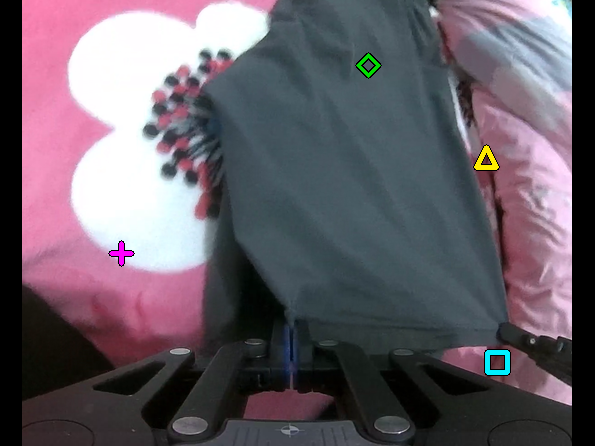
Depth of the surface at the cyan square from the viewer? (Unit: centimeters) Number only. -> 40.6
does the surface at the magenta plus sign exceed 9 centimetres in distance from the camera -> yes
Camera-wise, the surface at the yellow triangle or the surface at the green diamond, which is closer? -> surface at the green diamond
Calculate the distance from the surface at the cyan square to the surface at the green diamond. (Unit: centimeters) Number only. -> 43.2
